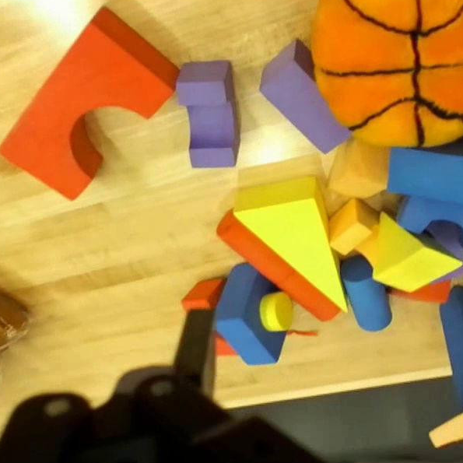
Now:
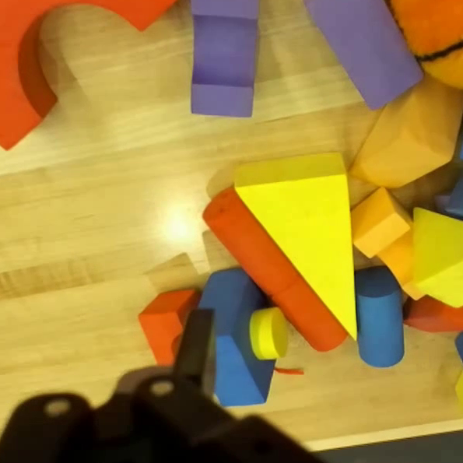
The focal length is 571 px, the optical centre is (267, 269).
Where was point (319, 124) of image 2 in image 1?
[296, 157]
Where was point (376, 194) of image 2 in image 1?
[348, 204]
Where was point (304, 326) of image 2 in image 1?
[306, 303]
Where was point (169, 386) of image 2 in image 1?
on the gripper
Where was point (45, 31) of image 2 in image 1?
[88, 118]
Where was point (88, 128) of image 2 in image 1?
[127, 174]
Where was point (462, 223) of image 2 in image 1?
[403, 231]
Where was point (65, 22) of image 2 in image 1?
[100, 108]
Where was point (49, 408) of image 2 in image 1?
on the gripper
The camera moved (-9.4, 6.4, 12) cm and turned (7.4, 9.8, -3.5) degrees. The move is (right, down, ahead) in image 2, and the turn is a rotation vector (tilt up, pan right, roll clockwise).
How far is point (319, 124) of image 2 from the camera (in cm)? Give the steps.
Match in image 1: (296, 157)
Lens distortion: small
Corrected for the turn = (296, 157) rotated by (-7.4, -9.8, 3.5) degrees = (203, 231)
Disparity in x = 203 − 319 = -116 px
Pixels from centre = 203 − 267 = -64 px
Depth = (focal length × move right − pixels from centre × move ahead) / disparity = (571 × (-9.4) − (-64) × 12) / (-116) = (-5367.4 − (-768)) / (-116) = -4599.4 / (-116) = 39.6 cm
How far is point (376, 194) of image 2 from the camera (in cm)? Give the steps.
Match in image 1: (348, 204)
Lens distortion: small
Corrected for the turn = (348, 204) rotated by (-7.4, -9.8, 3.5) degrees = (251, 280)
Disparity in x = 251 − 376 = -125 px
Pixels from centre = 251 − 267 = -16 px
Depth = (focal length × move right − pixels from centre × move ahead) / disparity = (571 × (-9.4) − (-16) × 12) / (-125) = (-5367.4 − (-192)) / (-125) = -5175.4 / (-125) = 41.4 cm
